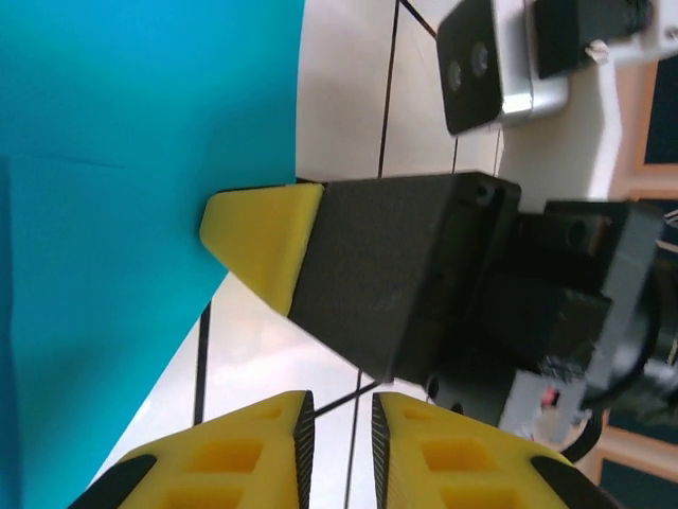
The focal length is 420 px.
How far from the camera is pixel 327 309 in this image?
0.107m

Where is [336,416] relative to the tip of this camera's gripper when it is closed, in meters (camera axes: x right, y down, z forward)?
(-0.002, 0.043, 0.110)

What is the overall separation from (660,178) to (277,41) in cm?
55.3

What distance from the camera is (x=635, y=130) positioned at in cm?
51.7

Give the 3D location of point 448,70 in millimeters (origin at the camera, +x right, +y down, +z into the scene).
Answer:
(40, -67, 149)

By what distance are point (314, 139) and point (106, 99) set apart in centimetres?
8.1

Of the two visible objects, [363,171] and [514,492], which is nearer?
[514,492]

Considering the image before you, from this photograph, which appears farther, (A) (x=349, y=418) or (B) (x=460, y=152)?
(B) (x=460, y=152)

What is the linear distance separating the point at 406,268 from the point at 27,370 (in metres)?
0.092

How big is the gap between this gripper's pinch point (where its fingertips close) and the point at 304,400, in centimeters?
1.4

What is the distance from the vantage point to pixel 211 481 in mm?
58

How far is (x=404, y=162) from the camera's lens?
0.229 meters

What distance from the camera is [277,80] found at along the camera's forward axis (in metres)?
0.143

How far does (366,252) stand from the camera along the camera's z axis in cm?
10.7

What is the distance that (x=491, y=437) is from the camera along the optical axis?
2.72 inches

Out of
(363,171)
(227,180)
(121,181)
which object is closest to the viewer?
(121,181)

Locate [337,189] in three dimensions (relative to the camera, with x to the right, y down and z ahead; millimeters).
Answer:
(0, -17, 104)

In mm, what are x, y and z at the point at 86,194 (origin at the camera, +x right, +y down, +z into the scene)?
(-60, -15, 99)

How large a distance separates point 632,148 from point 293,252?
1.901ft

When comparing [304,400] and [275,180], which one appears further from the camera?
[275,180]

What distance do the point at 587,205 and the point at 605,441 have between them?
0.601m

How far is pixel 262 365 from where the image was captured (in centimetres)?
15.7

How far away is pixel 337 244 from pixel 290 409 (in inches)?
1.67

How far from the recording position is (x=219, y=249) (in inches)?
4.67

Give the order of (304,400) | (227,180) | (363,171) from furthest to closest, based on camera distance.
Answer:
(363,171) > (227,180) > (304,400)

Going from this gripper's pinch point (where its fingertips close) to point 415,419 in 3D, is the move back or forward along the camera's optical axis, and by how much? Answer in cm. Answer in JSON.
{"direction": "back", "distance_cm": 1.8}

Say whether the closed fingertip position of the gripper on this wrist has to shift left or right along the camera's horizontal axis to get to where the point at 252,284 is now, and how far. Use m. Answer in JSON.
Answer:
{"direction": "left", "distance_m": 0.024}
